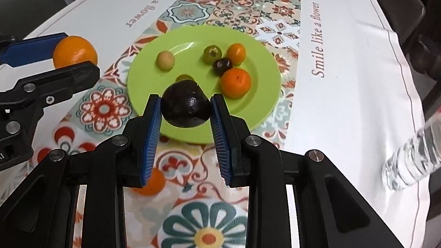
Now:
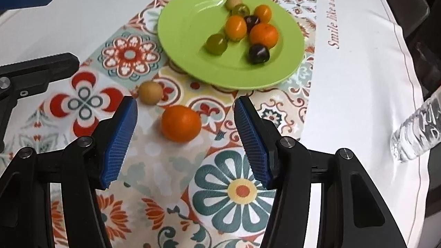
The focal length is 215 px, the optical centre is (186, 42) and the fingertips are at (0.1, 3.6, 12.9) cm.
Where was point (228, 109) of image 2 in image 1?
[196, 161]
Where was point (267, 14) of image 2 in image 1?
[240, 53]
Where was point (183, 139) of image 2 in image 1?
[152, 191]
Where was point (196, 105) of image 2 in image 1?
[165, 158]
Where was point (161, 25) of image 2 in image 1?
[132, 76]
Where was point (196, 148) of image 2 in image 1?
[164, 200]
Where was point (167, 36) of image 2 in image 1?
[136, 90]
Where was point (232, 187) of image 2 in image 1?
[198, 235]
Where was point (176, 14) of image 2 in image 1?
[148, 62]
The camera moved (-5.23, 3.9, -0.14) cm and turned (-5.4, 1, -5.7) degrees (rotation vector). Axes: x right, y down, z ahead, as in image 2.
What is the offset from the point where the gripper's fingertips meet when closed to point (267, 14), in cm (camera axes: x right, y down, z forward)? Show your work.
Same point in image 1: (240, 53)
Lens distortion: too large to triangulate
Depth ~ 31.4 cm
Right of the camera ~ 12.6 cm
Down from the camera ~ -4.4 cm
Offset = (right, down, depth) - fingertips = (12.6, -4.4, 31.4) - (0.1, 3.6, 12.9) = (12.5, -8.0, 18.5) cm
Between the fingers? no
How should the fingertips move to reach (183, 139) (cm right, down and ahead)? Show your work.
Same point in image 1: (152, 191)
Lens distortion: too large to triangulate
Depth ~ 18.3 cm
Right of the camera ~ -0.2 cm
Down from the camera ~ 8.9 cm
Offset = (right, down, depth) - fingertips = (-0.2, 8.9, 18.3) - (0.1, 3.6, 12.9) = (-0.3, 5.3, 5.4) cm
Between the fingers? no
